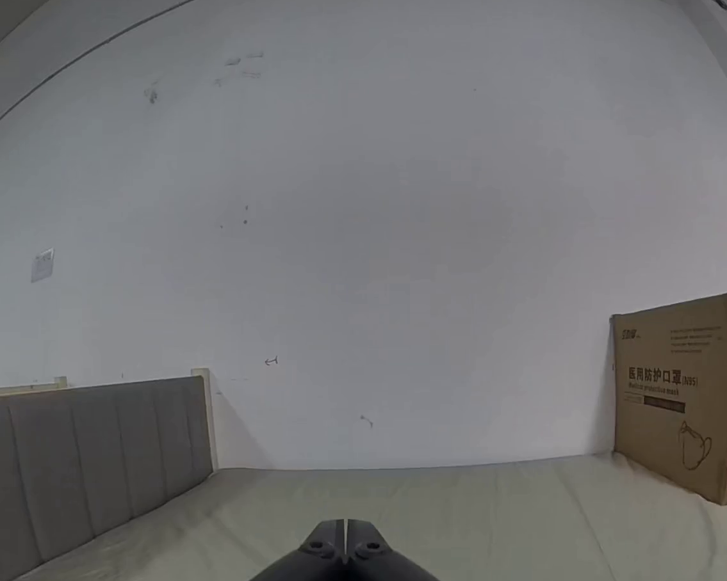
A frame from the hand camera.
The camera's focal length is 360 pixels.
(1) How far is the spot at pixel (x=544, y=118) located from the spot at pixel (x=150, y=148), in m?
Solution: 1.76 m
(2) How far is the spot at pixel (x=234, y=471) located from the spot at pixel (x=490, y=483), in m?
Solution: 0.88 m
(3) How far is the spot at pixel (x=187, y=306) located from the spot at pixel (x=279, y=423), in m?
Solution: 0.59 m
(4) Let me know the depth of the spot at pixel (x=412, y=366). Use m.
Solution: 1.20 m
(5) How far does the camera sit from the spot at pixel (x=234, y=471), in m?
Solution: 1.13 m
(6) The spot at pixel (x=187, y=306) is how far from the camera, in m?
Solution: 1.33 m
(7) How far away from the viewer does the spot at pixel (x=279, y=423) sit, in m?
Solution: 1.21 m
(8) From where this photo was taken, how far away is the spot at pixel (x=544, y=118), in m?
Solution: 1.32 m
